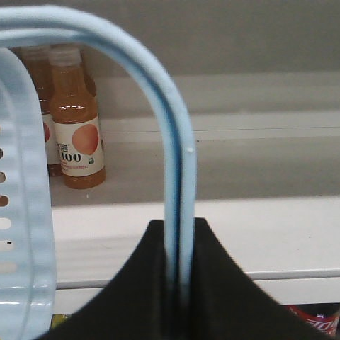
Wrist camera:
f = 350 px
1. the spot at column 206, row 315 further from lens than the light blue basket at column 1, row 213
No.
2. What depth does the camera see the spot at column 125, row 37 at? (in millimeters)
Approx. 89 mm.
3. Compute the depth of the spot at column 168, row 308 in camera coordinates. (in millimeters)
Approx. 90 mm.
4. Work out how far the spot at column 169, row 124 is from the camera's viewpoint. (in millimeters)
Approx. 97 mm.
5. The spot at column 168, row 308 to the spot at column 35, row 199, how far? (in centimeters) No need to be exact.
Approx. 15 cm.
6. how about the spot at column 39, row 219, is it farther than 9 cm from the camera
Yes.
